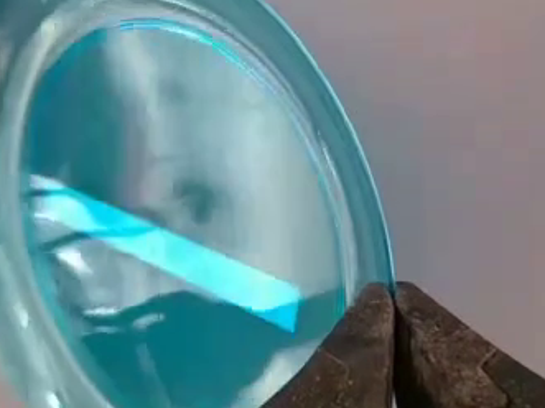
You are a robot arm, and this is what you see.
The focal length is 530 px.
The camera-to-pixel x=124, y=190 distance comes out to 18 cm.
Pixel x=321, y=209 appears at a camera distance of 16 cm.
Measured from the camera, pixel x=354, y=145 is 16 cm away.
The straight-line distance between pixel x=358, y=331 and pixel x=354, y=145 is 9 cm.
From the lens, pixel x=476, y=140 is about 15 cm away.
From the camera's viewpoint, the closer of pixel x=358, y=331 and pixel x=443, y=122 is pixel x=358, y=331.
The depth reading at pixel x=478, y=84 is 15 cm.
